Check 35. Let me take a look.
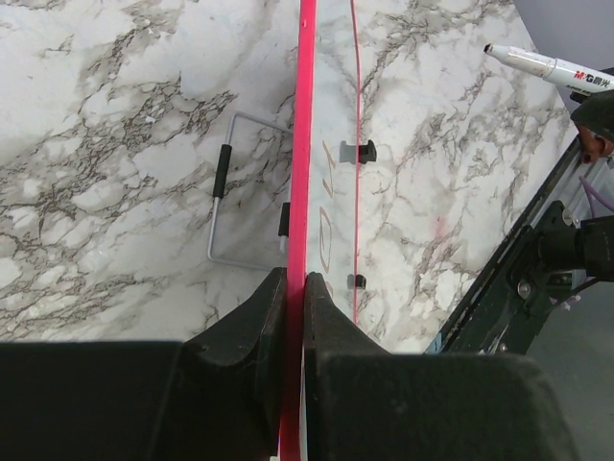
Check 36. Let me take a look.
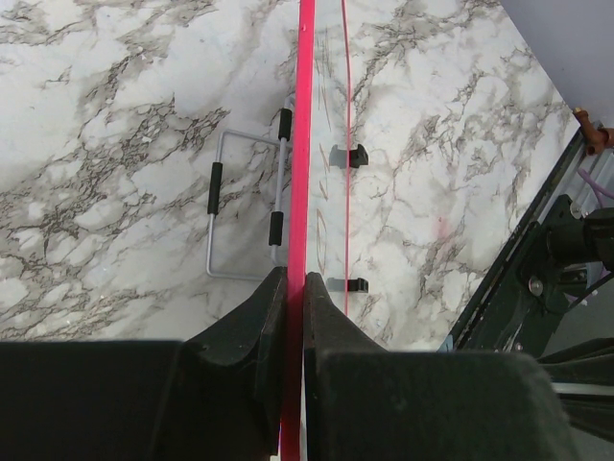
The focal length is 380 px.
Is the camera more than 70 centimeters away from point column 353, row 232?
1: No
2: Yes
1
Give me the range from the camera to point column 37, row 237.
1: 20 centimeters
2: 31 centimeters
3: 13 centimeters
2
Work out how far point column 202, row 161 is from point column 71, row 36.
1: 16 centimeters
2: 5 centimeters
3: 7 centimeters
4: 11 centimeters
1
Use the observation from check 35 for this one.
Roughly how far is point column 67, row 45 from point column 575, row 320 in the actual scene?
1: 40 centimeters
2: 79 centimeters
2
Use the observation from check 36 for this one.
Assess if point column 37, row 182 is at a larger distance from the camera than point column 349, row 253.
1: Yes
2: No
2
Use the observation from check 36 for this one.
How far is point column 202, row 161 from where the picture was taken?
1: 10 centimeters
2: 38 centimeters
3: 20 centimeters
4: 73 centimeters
2
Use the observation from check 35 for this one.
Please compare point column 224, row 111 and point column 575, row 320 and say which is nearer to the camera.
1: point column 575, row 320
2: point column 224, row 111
2
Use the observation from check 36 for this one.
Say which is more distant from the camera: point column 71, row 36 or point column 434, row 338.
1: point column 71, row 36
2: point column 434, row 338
2
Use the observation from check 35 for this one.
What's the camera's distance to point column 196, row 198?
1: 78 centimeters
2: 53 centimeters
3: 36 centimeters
3
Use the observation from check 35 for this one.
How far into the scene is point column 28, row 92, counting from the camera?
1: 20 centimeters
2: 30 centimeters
2
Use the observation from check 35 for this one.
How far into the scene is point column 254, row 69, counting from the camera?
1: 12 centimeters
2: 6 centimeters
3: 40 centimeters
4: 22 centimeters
3
